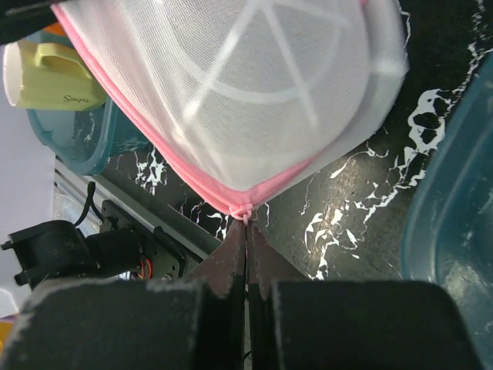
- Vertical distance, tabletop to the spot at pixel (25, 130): 5.0 cm
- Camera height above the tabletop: 24.5 cm
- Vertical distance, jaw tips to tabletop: 13.0 cm
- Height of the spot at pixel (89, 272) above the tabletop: 9.5 cm
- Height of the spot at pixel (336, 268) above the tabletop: 0.0 cm
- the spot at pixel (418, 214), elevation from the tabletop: 7.9 cm
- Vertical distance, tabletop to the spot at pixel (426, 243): 7.6 cm
